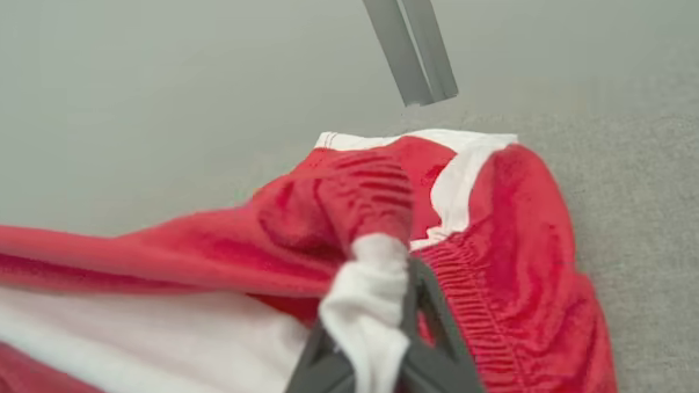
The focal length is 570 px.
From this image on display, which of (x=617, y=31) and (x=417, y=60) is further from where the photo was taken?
(x=417, y=60)

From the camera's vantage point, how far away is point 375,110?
0.779 metres

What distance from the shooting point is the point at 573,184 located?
0.910 feet

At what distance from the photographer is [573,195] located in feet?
0.889

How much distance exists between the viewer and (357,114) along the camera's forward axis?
786 mm

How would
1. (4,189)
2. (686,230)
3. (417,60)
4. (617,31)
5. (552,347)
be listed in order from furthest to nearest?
(4,189) > (417,60) > (617,31) > (686,230) > (552,347)

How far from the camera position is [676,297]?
0.203 m

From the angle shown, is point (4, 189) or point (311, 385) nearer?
point (311, 385)

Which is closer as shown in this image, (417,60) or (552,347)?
(552,347)

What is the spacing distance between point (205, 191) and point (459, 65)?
39.0 cm

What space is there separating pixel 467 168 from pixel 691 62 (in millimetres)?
183

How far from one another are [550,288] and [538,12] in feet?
1.775

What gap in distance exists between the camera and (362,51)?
29.06 inches

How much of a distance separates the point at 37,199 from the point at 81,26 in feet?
1.186

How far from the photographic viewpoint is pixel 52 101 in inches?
34.46

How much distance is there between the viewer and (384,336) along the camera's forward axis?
0.264 ft

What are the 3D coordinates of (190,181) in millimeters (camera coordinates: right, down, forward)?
(-136, -12, 500)

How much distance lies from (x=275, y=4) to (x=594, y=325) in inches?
24.94

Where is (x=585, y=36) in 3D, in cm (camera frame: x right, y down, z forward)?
(27.4, -18.4, 66.2)

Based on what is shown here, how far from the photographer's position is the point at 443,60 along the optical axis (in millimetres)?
718

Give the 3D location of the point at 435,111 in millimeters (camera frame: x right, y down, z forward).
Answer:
(64, -62, 425)

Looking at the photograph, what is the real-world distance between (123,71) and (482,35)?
0.494m

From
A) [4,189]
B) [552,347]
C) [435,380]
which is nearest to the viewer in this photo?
[435,380]
